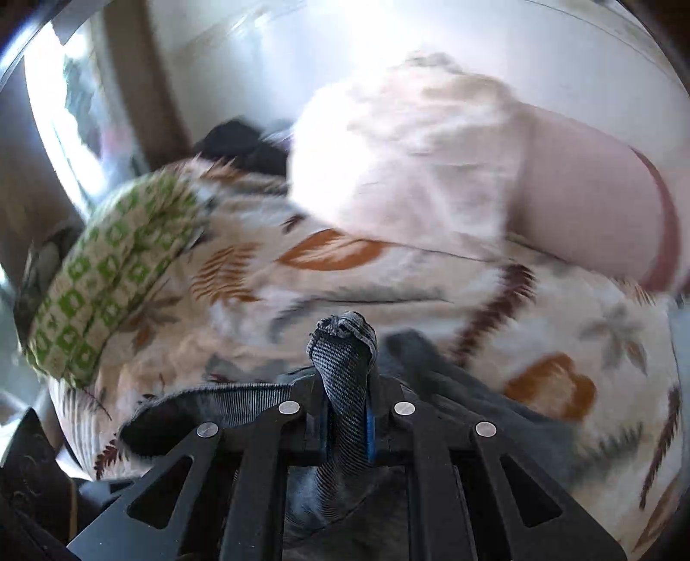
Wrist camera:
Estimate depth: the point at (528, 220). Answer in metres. ~0.340 meters
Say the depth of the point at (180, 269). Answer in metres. ~0.416 meters
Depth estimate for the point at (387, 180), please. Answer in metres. ~0.337 meters
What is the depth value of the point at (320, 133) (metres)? ~0.387 meters
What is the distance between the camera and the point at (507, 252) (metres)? ~0.341 meters
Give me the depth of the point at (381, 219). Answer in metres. ~0.368 meters
